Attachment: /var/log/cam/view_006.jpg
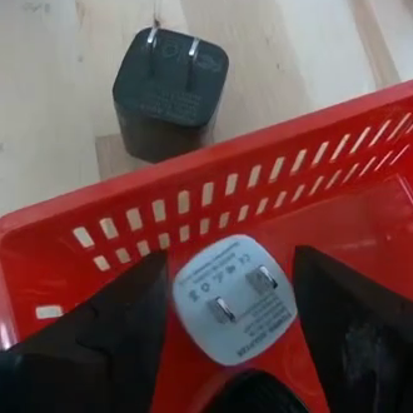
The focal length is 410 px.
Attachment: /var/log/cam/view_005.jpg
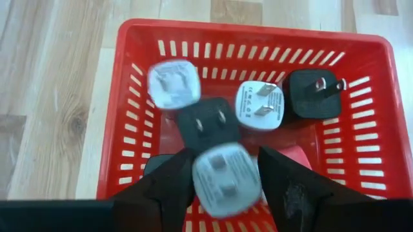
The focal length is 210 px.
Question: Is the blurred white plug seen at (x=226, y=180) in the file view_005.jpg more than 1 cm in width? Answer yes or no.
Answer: Yes.

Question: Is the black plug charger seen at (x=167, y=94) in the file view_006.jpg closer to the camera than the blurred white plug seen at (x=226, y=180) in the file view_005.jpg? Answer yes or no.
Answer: No.

